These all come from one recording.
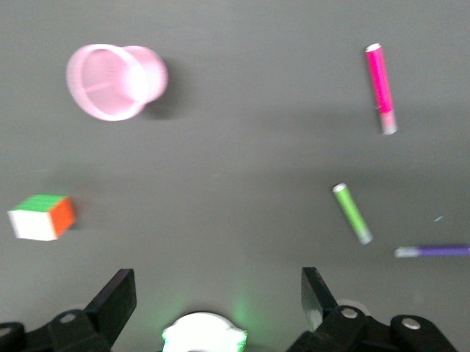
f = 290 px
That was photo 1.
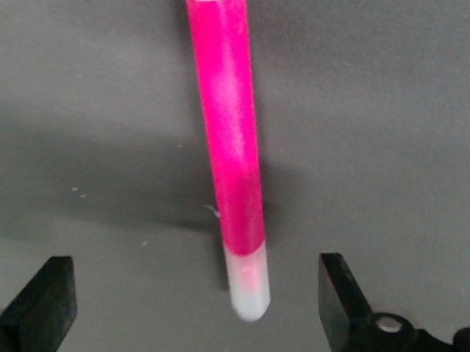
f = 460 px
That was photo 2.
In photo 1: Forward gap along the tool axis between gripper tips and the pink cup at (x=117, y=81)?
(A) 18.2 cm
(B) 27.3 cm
B
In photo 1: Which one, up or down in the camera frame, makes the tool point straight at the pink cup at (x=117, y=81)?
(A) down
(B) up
B
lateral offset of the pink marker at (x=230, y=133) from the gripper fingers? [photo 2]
right by 1.1 cm
